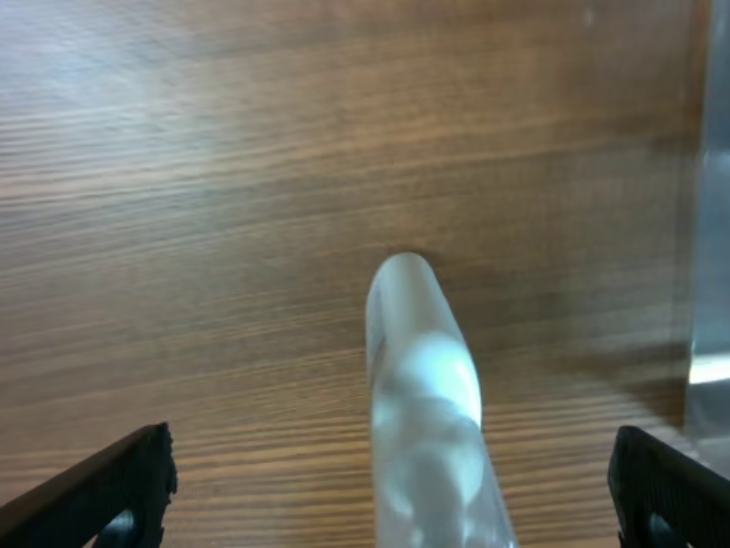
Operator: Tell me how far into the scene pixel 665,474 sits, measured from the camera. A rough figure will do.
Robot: 3in or so.
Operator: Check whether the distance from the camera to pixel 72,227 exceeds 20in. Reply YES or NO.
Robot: NO
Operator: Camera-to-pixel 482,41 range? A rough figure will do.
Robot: Pixel 482,41 sits about 8in away.
